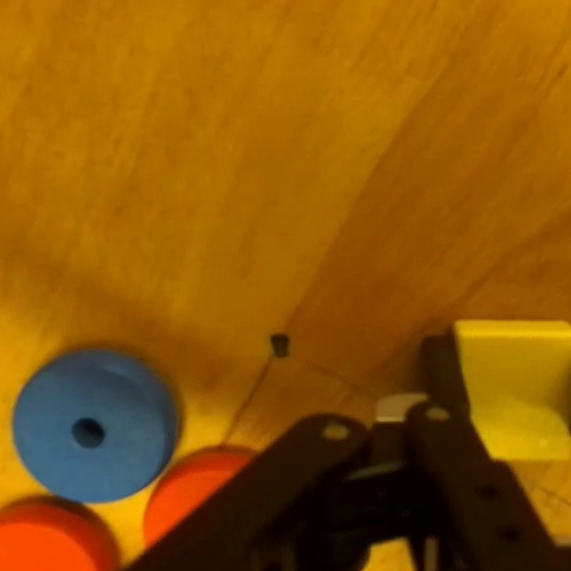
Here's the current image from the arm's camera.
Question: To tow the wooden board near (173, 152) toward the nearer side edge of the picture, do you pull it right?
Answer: no

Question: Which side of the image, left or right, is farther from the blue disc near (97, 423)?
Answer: right

